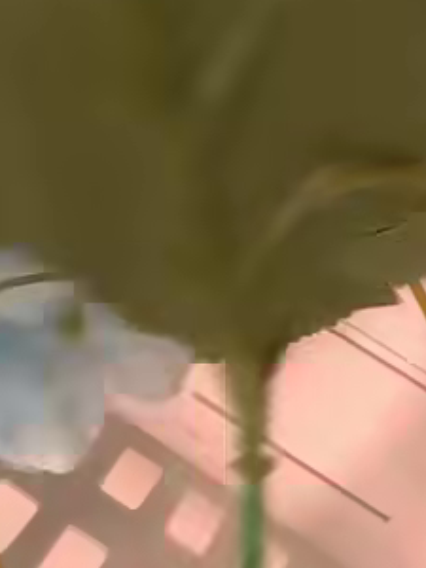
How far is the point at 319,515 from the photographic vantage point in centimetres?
25.6

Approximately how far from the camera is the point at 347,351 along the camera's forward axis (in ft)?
0.762

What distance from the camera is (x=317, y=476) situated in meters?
0.251

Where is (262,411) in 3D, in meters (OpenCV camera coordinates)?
(0.016, 0.043, 0.249)

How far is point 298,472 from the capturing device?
0.830ft

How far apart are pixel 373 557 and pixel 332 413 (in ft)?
0.183

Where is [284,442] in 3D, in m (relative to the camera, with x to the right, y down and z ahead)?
(0.024, 0.054, 0.251)

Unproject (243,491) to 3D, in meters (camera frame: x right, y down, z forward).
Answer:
(0.011, 0.074, 0.261)

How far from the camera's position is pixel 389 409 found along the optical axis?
0.765 feet

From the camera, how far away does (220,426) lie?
10.17 inches

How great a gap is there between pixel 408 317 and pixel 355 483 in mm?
63

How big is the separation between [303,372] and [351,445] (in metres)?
0.029

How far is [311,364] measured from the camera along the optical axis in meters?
0.238

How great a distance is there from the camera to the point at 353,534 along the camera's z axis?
0.254m

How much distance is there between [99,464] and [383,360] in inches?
3.94

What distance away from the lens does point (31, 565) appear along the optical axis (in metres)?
0.216
